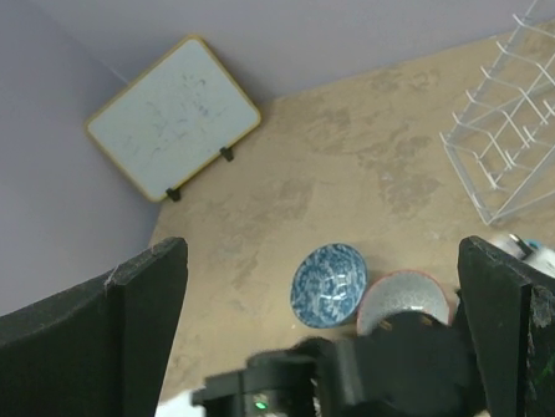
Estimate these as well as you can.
Distance of pixel (126,24) from the lens? Answer in a sentence.
The camera sees pixel (126,24) at a depth of 0.945 m.
Distance of pixel (285,396) from the lens? Answer in a sentence.
The camera sees pixel (285,396) at a depth of 0.293 m.
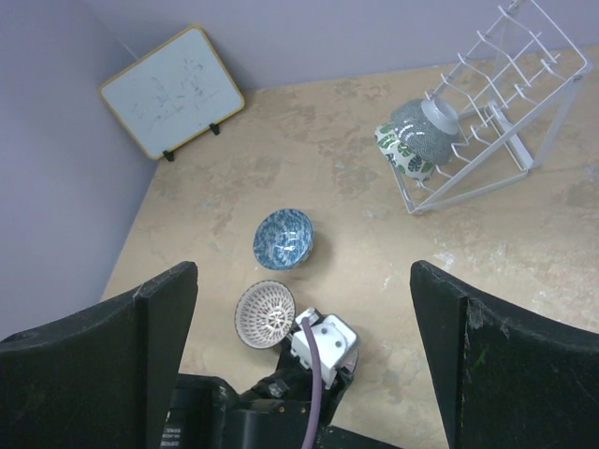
Distance of pixel (267,135) from the lens? Answer in a sentence.
The camera sees pixel (267,135) at a depth of 0.867 m.
Distance of pixel (73,260) from the lens? Answer in a sentence.
The camera sees pixel (73,260) at a depth of 0.839 m.
